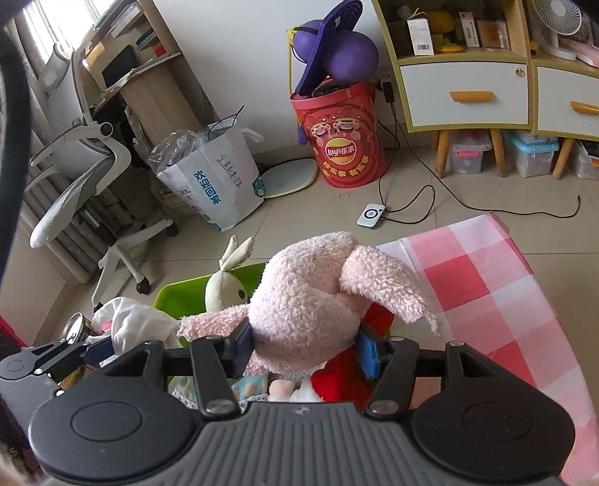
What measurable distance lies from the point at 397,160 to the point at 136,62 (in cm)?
136.0

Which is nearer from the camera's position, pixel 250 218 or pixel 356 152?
pixel 356 152

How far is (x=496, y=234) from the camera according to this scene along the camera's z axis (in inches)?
10.50

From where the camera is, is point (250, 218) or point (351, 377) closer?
point (351, 377)

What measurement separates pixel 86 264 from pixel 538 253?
6.363 feet

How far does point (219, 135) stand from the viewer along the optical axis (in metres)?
0.879

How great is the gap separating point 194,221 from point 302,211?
544 millimetres

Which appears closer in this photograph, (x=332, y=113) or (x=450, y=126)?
(x=450, y=126)

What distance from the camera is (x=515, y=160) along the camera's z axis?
0.673 m

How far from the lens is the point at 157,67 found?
0.830m

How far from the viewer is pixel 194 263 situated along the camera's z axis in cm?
100.6

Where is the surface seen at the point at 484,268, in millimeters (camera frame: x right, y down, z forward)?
(190, 9, 247)

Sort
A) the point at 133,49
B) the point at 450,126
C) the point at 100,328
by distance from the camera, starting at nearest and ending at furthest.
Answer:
the point at 100,328, the point at 450,126, the point at 133,49

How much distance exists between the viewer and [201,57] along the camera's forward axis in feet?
2.854

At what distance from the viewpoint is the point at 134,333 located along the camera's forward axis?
0.702 ft

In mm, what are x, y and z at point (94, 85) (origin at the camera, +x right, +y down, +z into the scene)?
(-1274, -1077, 1100)

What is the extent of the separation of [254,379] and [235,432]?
0.169m

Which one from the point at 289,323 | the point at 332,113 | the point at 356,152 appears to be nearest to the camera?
the point at 289,323

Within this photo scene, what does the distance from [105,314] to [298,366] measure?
23.5 cm

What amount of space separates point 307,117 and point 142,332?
0.781 metres

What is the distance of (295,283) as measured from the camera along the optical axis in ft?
0.388

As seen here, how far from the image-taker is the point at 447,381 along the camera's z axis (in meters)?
0.064

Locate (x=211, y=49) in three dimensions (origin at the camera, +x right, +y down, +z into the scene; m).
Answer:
(-0.361, -0.839, 0.837)
